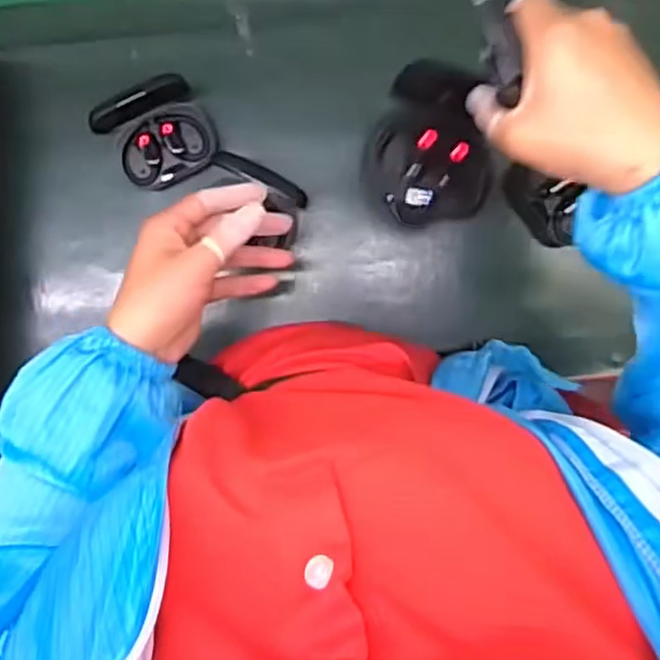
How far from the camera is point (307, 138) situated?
663mm

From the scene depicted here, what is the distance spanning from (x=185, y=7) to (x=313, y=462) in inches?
19.56

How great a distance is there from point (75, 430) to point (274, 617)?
201 mm

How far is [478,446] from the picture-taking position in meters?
0.290

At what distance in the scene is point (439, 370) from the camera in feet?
1.686

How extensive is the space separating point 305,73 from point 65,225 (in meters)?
0.261

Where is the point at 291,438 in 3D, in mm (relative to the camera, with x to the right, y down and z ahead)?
(-17, 46, 300)

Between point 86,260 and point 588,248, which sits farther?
point 86,260

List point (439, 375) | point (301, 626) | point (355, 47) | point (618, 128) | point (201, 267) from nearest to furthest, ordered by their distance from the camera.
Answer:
1. point (301, 626)
2. point (618, 128)
3. point (201, 267)
4. point (439, 375)
5. point (355, 47)

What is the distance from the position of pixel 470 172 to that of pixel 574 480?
24.2cm

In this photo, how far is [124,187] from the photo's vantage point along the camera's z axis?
0.652m

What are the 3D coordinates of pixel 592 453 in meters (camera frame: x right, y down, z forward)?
(0.109, 0.052, 0.293)

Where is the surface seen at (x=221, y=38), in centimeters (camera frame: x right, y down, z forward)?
(-9.8, -26.3, 63.6)

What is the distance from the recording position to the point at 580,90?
345 mm

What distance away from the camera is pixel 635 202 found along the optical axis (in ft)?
1.129

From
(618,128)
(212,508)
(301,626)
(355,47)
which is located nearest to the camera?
(301,626)

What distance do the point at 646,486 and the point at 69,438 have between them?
29.3cm

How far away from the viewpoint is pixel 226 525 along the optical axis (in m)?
0.262

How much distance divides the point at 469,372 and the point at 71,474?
0.922ft

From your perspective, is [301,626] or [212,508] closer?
[301,626]

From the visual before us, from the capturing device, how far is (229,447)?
29.8 cm

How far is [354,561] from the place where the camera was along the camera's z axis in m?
0.249

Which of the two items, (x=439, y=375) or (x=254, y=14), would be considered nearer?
(x=439, y=375)
